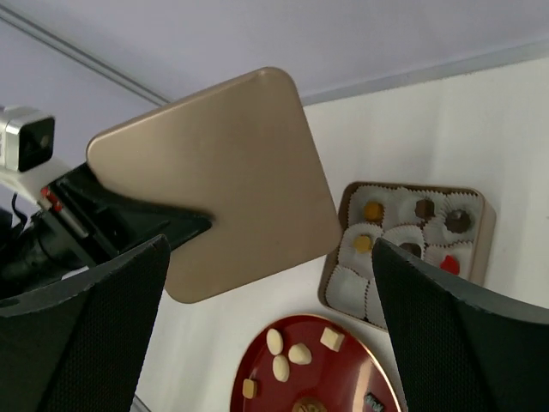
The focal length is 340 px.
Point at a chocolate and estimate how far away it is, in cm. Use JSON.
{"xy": [458, 222], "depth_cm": 40.2}
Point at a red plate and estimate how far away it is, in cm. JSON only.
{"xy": [334, 384], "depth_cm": 46.4}
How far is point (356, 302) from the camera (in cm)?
45.7
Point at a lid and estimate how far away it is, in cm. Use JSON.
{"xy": [227, 152], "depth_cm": 27.6}
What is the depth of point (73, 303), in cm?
8.0
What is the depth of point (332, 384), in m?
0.466
